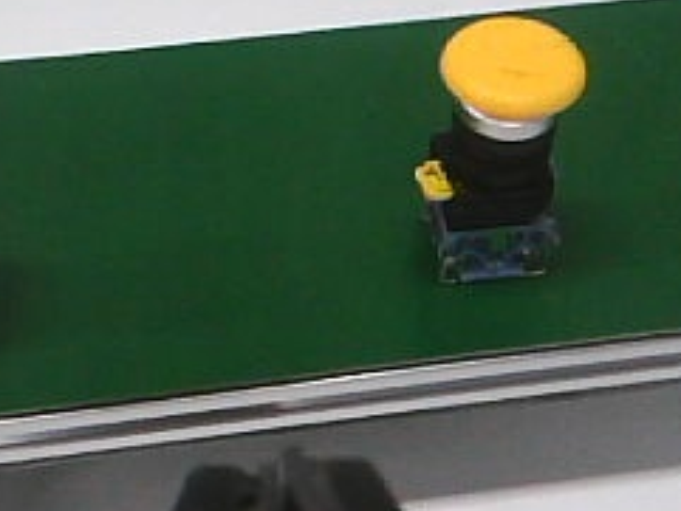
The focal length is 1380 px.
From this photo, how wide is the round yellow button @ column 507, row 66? Something like 38 millimeters.
